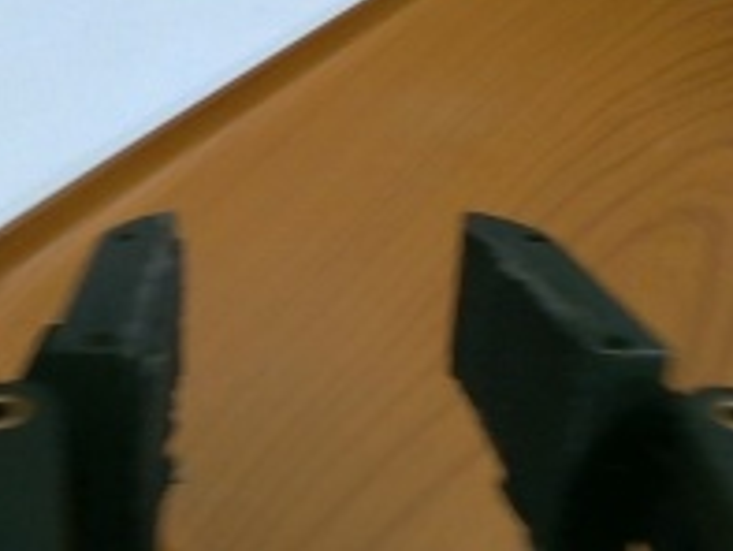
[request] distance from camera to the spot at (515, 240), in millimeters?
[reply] 96 mm
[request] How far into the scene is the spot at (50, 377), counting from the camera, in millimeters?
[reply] 70 mm
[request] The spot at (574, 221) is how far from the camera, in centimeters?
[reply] 26.4 cm
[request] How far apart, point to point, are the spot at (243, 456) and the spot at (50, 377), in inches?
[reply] 4.9 in
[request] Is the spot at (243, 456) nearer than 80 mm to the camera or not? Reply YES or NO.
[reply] NO
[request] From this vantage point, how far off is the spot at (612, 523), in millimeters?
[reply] 81 mm
